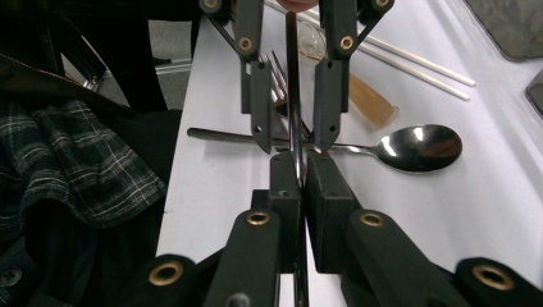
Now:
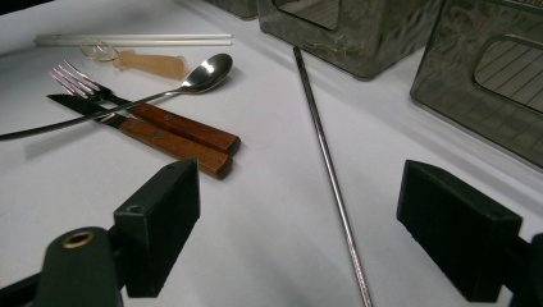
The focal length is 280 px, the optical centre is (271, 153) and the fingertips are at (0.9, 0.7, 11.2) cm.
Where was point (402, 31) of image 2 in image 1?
out of view
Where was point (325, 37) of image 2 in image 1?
out of view
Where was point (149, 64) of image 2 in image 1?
[354, 93]
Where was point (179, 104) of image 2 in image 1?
[362, 170]
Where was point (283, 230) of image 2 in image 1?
out of view
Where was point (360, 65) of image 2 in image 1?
out of view
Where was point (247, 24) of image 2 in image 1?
[506, 68]
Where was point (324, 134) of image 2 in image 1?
out of view
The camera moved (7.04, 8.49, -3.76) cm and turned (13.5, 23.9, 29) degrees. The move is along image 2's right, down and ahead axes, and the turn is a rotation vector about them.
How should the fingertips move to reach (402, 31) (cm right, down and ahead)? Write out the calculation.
Match in image 1: out of view, so can't triangulate
Depth by eye ≈ 21.6 cm
Right of the camera ≈ 10.3 cm
Down from the camera ≈ -9.6 cm
From the fingertips = (right, down, depth) - fingertips = (10.3, -9.6, 21.6) - (0.9, 0.7, 11.2) = (9.4, -10.3, 10.4) cm
Would the fingertips close on that exact spot? no
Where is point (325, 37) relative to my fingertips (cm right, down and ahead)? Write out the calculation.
Match in image 1: out of view, so can't triangulate
Depth by eye ≈ 23.2 cm
Right of the camera ≈ 4.6 cm
Down from the camera ≈ -9.7 cm
From the fingertips = (right, down, depth) - fingertips = (4.6, -9.7, 23.2) - (0.9, 0.7, 11.2) = (3.7, -10.4, 12.0) cm
Would the fingertips close on that exact spot? no
